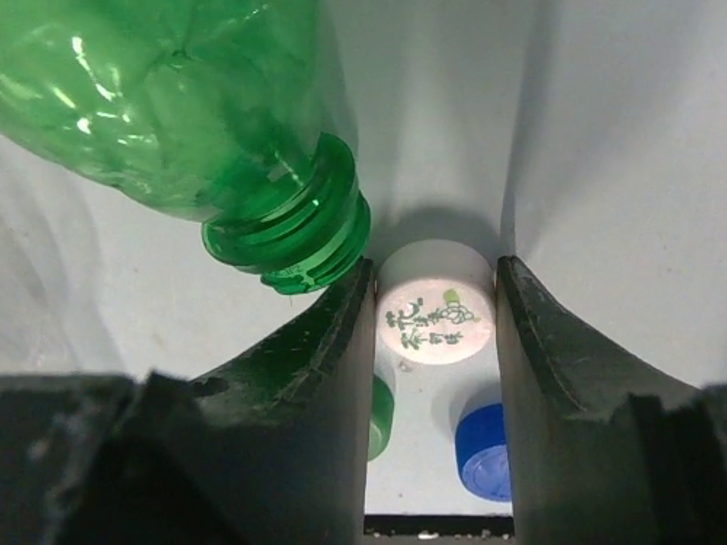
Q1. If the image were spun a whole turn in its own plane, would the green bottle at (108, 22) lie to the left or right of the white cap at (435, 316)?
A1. Left

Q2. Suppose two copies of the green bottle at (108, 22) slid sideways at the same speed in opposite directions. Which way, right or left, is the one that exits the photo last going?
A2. Right

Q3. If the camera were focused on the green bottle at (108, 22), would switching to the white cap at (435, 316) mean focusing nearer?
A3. No

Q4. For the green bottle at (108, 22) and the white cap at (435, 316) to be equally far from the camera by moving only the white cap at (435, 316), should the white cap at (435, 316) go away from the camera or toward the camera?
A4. Toward the camera

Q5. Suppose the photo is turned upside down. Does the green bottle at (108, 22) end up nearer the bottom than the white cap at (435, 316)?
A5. Yes

